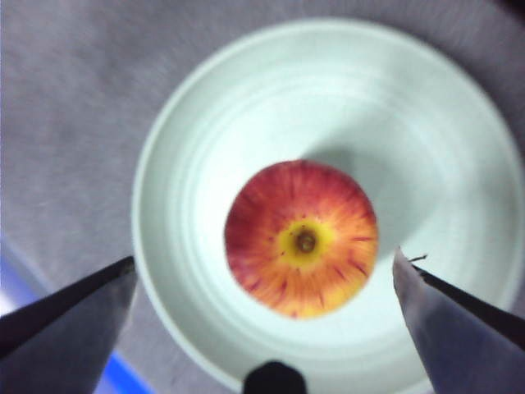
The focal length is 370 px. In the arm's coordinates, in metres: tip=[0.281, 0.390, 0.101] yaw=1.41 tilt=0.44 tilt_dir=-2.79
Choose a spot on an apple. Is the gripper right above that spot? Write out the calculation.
Apple: pixel (301, 238)
Going straight down, the gripper lands at: (279, 258)
Offset right in the image ≈ 0.010 m
Offset up in the image ≈ 0.009 m
Image right, in the arm's axes = (cos(yaw), sin(yaw)) = (cos(1.41), sin(1.41)) = (0.160, 0.987)
Image up, in the arm's axes = (-sin(yaw), cos(yaw)) = (-0.987, 0.160)
Move = offset right * image right + offset up * image up = 0.010 * (0.160, 0.987) + 0.009 * (-0.987, 0.160) = (-0.007, 0.011) m
New position = tip + move = (0.281, 0.390) + (-0.007, 0.011) = (0.274, 0.401) m
Distance to move = sqrt((-0.007)^2 + 0.011^2) = 0.013 m
Lined up (within 0.02 m)? 0.013 < 0.02, so yes
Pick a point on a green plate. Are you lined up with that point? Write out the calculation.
Green plate: pixel (206, 123)
Going straight down, the gripper lands at: (279, 258)
Offset right in the image ≈ -0.053 m
Offset up in the image ≈ 0.068 m
Image right, in the arm's axes = (cos(yaw), sin(yaw)) = (cos(1.41), sin(1.41)) = (0.160, 0.987)
Image up, in the arm's axes = (-sin(yaw), cos(yaw)) = (-0.987, 0.160)
Move = offset right * image right + offset up * image up = -0.053 * (0.160, 0.987) + 0.068 * (-0.987, 0.160) = (-0.076, -0.041) m
New position = tip + move = (0.281, 0.390) + (-0.076, -0.041) = (0.205, 0.349) m
Distance to move = sqrt((-0.076)^2 + (-0.041)^2) = 0.086 m
Lined up (within 0.02 m)? 0.086 >= 0.02, so no
